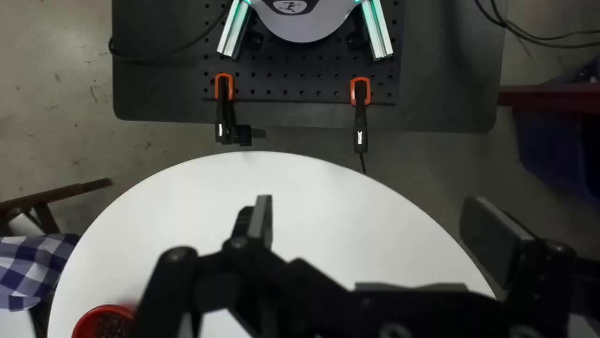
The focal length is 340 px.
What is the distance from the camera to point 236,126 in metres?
0.575

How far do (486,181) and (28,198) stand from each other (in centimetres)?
169.1

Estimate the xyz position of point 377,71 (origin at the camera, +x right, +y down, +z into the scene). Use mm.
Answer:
(118, -154, 535)

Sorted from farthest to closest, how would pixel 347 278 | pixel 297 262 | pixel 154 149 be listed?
1. pixel 154 149
2. pixel 347 278
3. pixel 297 262

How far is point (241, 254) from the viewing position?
111mm

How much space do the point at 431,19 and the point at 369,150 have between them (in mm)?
921

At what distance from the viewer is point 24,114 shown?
1611mm

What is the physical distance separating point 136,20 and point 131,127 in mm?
1061

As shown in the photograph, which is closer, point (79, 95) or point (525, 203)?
point (525, 203)

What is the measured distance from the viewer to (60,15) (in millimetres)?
1523

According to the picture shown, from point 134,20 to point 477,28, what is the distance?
0.555 meters

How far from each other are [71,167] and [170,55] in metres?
1.367

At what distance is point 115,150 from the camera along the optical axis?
5.113ft

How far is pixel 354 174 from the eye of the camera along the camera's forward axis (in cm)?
58.7

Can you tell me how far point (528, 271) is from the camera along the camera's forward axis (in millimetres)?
95

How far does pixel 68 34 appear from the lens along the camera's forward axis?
60.21 inches

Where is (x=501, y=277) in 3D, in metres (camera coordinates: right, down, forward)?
(0.075, 0.040, 0.130)

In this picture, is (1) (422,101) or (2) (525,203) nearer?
(1) (422,101)

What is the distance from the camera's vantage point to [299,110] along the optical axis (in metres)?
0.565

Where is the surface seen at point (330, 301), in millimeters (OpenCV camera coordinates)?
(7, 32, 84)

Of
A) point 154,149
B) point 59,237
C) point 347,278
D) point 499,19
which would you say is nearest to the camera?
point 499,19

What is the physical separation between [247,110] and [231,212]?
19.3 centimetres

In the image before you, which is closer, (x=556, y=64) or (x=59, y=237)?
(x=59, y=237)
